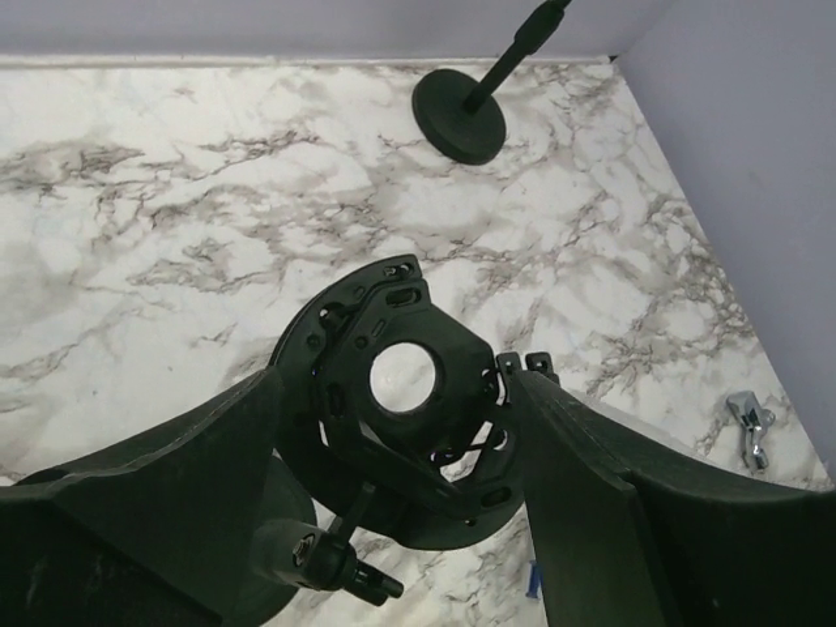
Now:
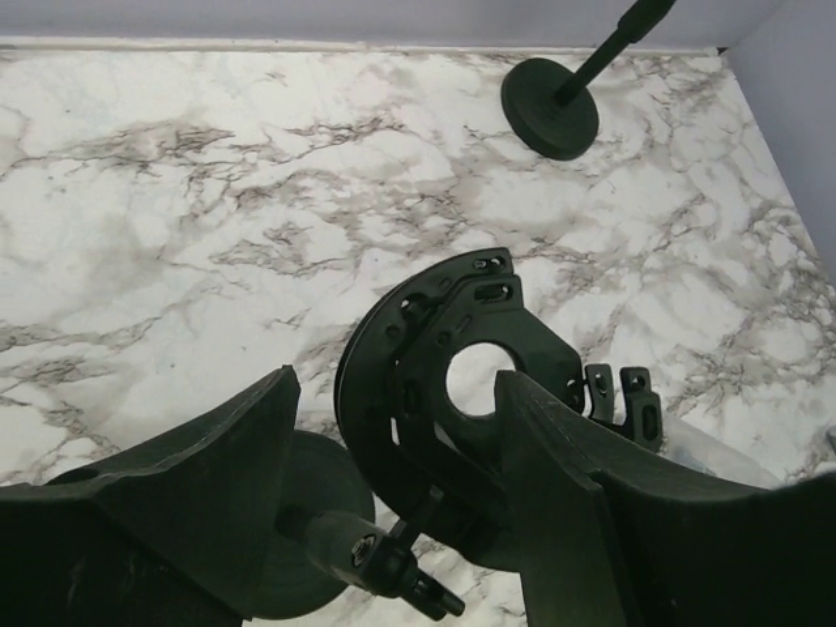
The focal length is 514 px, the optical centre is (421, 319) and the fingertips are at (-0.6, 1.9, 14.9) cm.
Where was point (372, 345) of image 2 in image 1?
[295, 355]
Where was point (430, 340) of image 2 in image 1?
[349, 345]
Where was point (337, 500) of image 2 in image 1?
[275, 509]
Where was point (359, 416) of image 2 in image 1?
[288, 422]
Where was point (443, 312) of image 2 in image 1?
[359, 318]
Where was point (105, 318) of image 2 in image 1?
[15, 349]
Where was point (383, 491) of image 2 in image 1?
[317, 492]
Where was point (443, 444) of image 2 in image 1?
[370, 441]
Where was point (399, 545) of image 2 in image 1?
[337, 540]
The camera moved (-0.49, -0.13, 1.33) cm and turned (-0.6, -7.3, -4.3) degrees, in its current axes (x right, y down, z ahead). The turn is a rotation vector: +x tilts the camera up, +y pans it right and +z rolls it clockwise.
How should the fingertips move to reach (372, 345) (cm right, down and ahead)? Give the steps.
In image 1: (295, 355)
Lens distortion: small, but the shift is too small to rely on once the turn is undone
Estimated depth ≈ 15.6 cm
Right of the camera = (x - centre x) × depth / focal length = (372 - 421) × 15.6 / 514 = -1.5 cm
Down from the camera = (y - centre y) × depth / focal length = (345 - 319) × 15.6 / 514 = 0.8 cm
Offset = (right, down, depth) - fingertips = (-1.5, 0.8, 15.6) - (-0.6, 1.9, 14.9) = (-0.9, -1.1, 0.7) cm
Between the fingers? maybe
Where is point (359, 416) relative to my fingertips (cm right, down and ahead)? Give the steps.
In image 1: (288, 422)
Lens distortion: small, but the shift is too small to rely on once the turn is undone
Estimated depth ≈ 15.6 cm
Right of the camera = (x - centre x) × depth / focal length = (359 - 421) × 15.6 / 514 = -1.9 cm
Down from the camera = (y - centre y) × depth / focal length = (416 - 319) × 15.6 / 514 = 2.9 cm
Offset = (right, down, depth) - fingertips = (-1.9, 2.9, 15.6) - (-0.6, 1.9, 14.9) = (-1.3, 1.0, 0.7) cm
Between the fingers? maybe
